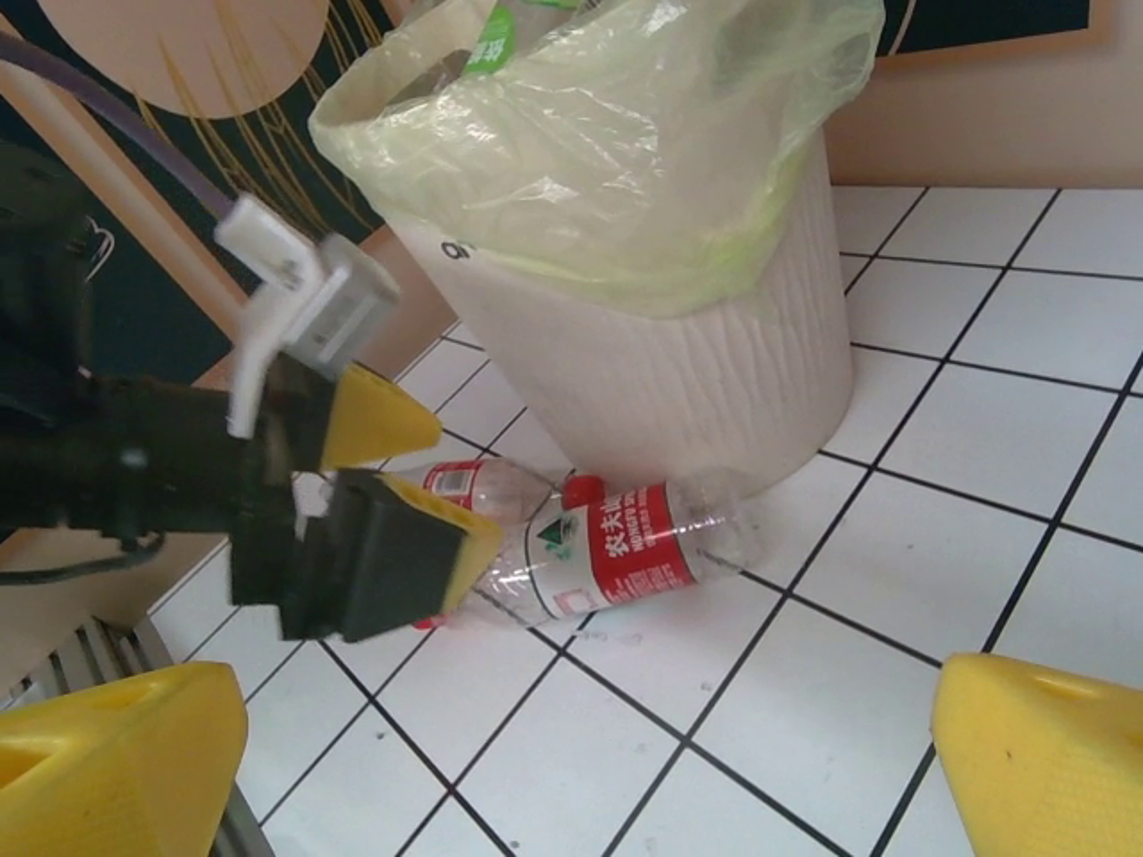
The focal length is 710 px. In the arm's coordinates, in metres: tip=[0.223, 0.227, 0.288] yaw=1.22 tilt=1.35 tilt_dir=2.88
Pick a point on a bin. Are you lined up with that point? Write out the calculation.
Bin: pixel (697, 340)
Where the gripper would land, going straight down: below the picture
Error right in the picture ≈ 0.015 m
Error up in the picture ≈ 0.257 m
Picture right, in the arm's axes = (cos(yaw), sin(yaw)) = (cos(1.22), sin(1.22)) = (0.344, 0.939)
Picture up, in the arm's axes = (-sin(yaw), cos(yaw)) = (-0.939, 0.344)
Move = error right * picture right + error up * picture up = 0.015 * (0.344, 0.939) + 0.257 * (-0.939, 0.344) = (-0.236, 0.102) m
Target = tip + move = (0.223, 0.227) + (-0.236, 0.102) = (-0.013, 0.329) m
Length of the move = sqrt((-0.236)^2 + 0.102^2) = 0.257 m
Lined up (within 0.02 m)? 0.257 >= 0.02, so no
